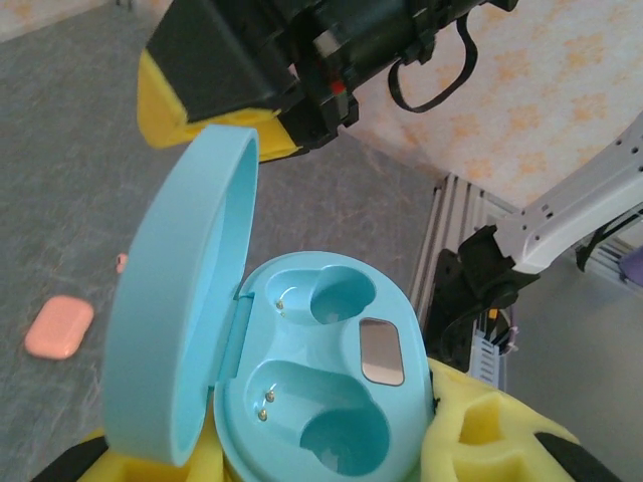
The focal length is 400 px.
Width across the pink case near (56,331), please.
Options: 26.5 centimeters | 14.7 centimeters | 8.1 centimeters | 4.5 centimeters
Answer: 4.5 centimeters
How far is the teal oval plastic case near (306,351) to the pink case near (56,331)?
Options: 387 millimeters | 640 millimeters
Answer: 387 millimeters
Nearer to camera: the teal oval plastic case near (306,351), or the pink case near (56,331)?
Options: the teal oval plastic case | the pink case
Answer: the teal oval plastic case
